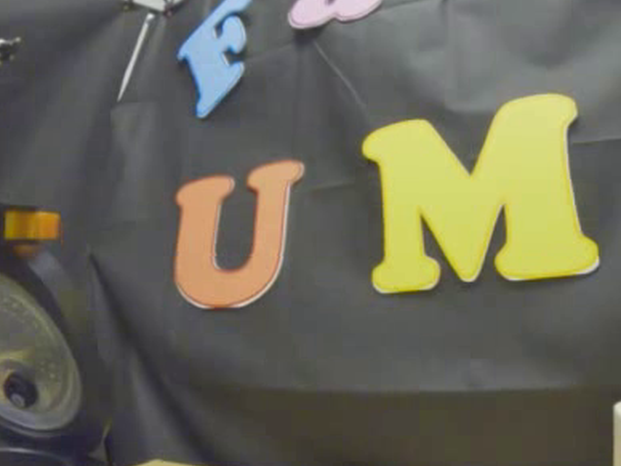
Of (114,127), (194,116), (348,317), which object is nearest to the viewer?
(348,317)

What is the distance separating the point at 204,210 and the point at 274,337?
354 millimetres

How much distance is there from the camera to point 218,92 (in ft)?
3.94

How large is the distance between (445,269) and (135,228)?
2.520 feet

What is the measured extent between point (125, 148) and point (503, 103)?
966 millimetres

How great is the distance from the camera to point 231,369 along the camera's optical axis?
95.7cm

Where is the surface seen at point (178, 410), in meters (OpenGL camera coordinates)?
(-0.297, -0.408, -1.043)

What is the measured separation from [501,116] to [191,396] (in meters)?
0.83

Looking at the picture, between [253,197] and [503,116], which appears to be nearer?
[503,116]

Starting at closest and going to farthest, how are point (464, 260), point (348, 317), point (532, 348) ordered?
point (532, 348), point (464, 260), point (348, 317)

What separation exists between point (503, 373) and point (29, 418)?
615 millimetres

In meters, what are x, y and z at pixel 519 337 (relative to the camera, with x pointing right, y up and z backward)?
(0.291, -0.161, -0.682)

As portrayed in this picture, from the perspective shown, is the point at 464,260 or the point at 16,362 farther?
the point at 464,260

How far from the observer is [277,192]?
1004mm

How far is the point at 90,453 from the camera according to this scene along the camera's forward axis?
469 mm

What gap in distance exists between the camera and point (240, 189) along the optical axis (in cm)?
106.1

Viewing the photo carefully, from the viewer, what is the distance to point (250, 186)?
3.443 ft

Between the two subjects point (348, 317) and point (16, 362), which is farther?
point (348, 317)

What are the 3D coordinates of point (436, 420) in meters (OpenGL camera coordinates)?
(0.184, -0.318, -0.731)

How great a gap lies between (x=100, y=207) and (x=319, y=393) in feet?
2.75

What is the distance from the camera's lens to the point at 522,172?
2.367 ft

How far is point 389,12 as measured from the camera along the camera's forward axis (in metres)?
0.95

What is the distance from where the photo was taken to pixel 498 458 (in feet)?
2.22
